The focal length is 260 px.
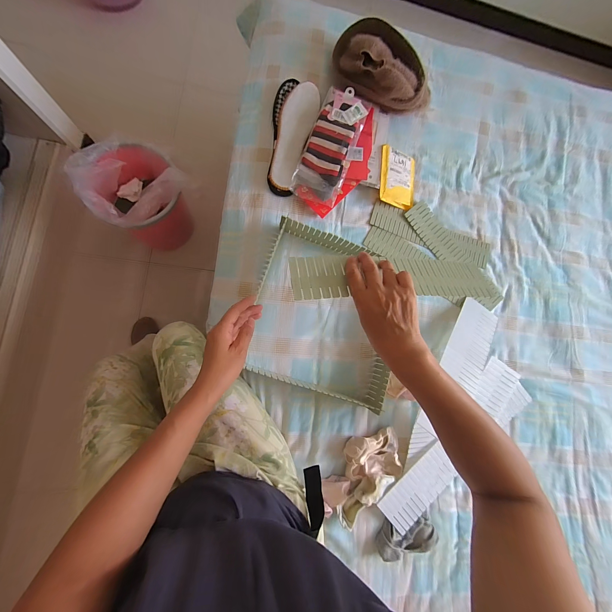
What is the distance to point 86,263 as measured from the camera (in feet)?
3.285

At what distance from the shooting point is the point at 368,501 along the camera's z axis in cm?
49.3

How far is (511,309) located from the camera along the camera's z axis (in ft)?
2.117

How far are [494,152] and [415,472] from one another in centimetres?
80.6

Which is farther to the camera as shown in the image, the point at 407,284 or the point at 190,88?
the point at 190,88

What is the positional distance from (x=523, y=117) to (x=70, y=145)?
1352 mm

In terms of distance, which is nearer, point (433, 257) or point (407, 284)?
point (407, 284)

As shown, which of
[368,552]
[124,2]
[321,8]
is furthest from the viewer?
[124,2]

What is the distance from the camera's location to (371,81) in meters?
0.549

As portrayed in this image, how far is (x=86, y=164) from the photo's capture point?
2.296ft

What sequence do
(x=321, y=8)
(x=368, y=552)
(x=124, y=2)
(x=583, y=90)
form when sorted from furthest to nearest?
(x=124, y=2) > (x=583, y=90) > (x=321, y=8) > (x=368, y=552)

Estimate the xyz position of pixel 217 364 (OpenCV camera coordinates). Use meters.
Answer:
(-0.113, 0.075, 0.332)

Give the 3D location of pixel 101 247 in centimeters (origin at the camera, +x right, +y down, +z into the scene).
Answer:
(-83.7, -23.9, 105.9)

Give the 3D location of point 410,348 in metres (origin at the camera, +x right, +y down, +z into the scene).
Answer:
(0.124, 0.051, 0.307)

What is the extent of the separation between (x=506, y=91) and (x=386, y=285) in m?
0.768

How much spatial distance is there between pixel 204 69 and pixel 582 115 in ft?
4.400

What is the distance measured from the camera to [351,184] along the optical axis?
1.907ft

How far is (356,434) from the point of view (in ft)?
1.832

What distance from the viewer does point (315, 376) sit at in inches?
21.80

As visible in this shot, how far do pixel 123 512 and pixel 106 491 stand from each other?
2.9 centimetres

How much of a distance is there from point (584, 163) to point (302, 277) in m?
0.904

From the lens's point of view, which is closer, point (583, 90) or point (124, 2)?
point (583, 90)

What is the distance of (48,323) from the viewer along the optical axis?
0.866m
